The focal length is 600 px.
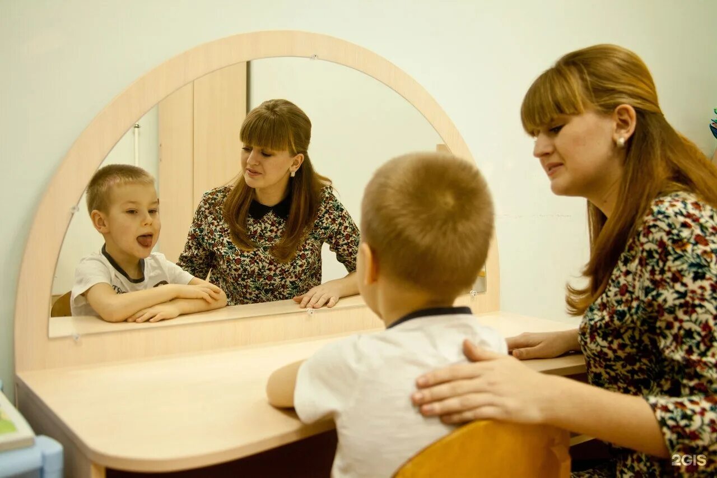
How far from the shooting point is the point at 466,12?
1.69 meters

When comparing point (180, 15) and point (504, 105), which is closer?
point (180, 15)

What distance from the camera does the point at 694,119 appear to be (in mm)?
2305

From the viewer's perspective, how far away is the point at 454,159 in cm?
84

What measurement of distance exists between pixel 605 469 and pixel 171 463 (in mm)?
796

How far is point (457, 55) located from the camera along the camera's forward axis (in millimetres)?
1685

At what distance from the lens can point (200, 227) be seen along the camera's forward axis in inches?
50.3

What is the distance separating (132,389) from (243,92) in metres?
0.65

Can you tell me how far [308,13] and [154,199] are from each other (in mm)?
583

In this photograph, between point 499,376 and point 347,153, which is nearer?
point 499,376

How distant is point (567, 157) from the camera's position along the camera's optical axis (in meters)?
1.07

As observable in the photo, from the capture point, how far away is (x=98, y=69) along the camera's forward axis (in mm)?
1183

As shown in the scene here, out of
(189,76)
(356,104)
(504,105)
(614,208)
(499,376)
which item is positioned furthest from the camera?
(504,105)

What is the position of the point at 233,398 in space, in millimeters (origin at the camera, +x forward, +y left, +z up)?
(942, 196, -251)

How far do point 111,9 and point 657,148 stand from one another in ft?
3.45

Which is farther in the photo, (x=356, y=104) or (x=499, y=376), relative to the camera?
(x=356, y=104)

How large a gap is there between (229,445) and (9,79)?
0.80 meters

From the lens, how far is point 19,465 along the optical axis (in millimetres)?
725

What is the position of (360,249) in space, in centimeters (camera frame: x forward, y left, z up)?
(86, 0, -1)

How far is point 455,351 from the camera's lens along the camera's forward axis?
0.79m

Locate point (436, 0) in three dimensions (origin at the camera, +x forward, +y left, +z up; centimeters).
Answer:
(163, -21, 65)

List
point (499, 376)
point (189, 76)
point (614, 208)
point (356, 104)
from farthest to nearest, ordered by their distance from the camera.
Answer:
point (356, 104)
point (189, 76)
point (614, 208)
point (499, 376)

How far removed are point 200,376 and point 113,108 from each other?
21.4 inches
